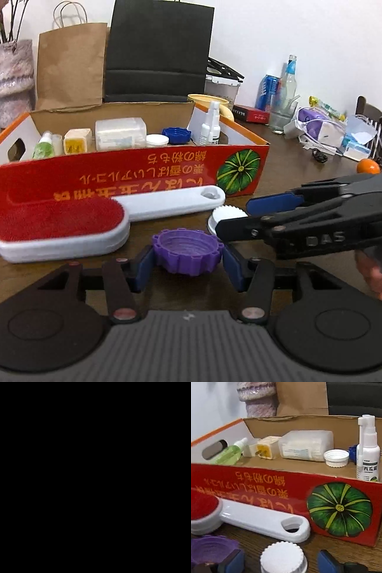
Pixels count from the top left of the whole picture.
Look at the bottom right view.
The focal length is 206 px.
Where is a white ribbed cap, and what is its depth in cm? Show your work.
Location: (283, 564)
Edge pixels: (260, 566), (307, 562)
Span in the image = √((307 − 260)² + (566 − 562)²) = 47 px
Actual span ≈ 3.9 cm
Distance = focal length × actual span ÷ span in the image = 206 × 3.9 ÷ 47 = 17.1 cm
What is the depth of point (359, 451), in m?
0.219
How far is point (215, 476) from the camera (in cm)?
23.2
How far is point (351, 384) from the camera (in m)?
0.413
